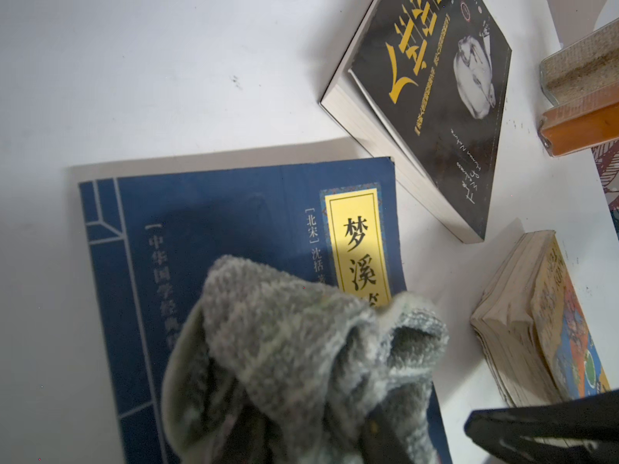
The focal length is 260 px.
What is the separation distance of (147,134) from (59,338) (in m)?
0.07

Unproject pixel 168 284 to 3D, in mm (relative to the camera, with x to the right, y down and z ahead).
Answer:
(-47, 16, 87)

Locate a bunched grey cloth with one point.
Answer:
(289, 340)

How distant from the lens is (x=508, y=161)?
25.3 cm

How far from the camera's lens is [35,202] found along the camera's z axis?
79 mm

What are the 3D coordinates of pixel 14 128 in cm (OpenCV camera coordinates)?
(-9.1, -3.0, 7.8)

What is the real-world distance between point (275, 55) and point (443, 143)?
117 mm

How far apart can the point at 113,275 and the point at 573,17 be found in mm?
702

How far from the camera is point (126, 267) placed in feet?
0.27

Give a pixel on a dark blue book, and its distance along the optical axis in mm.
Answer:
(218,208), 96 mm

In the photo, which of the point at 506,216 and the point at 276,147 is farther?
the point at 506,216

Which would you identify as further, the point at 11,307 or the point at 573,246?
the point at 573,246

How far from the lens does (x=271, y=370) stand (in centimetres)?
6.4

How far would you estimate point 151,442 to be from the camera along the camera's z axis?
81 mm

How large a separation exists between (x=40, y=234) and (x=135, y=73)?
0.203 ft

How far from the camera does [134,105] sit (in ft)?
0.31

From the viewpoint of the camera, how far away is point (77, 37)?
3.52 inches

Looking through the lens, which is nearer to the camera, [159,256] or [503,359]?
[159,256]

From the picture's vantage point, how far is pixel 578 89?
1.027 ft
